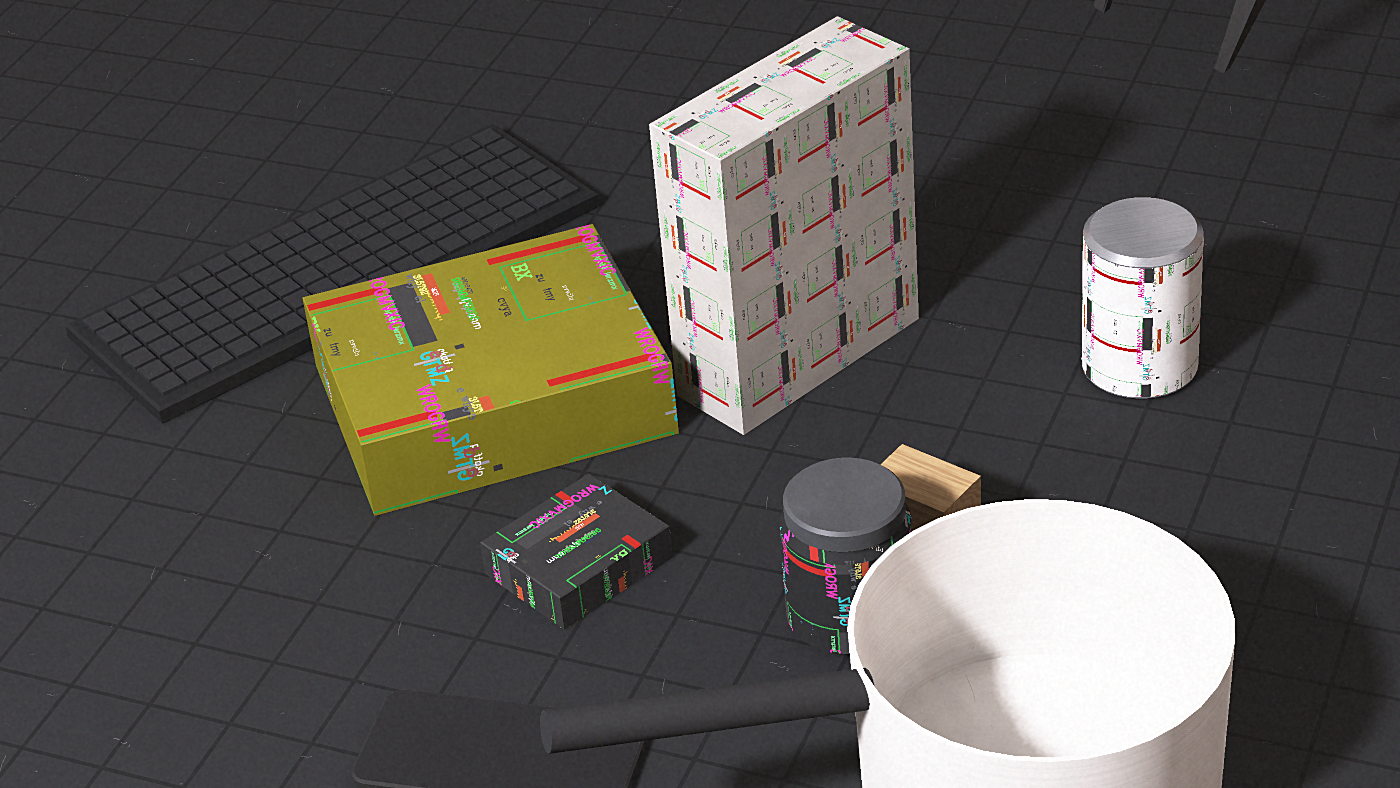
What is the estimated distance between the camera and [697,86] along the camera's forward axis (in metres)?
2.126

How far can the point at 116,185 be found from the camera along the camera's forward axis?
6.821 feet

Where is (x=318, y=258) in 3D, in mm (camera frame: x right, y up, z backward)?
(-264, 94, -1954)

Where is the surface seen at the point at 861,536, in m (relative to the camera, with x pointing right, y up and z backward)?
(0.090, -0.079, -1.568)

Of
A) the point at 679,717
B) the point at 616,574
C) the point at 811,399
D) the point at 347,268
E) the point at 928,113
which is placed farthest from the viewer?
the point at 928,113

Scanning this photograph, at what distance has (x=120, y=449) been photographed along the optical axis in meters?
1.829

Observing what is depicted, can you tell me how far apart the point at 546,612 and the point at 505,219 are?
40.0 cm

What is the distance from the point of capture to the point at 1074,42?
84.06 inches

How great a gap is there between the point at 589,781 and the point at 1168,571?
1.102 ft

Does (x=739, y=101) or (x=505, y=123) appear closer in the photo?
(x=739, y=101)

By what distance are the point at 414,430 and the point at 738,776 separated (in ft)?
1.056

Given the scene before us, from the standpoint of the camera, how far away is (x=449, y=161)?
6.691 ft

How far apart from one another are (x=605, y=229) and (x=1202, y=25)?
19.74 inches

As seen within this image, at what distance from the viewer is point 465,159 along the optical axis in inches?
80.46

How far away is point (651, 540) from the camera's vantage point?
1.681m

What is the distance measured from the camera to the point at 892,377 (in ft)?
5.995

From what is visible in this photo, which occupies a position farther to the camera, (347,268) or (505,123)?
(505,123)

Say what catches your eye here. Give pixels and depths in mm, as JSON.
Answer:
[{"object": "pot", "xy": [999, 661], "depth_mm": 1606}]
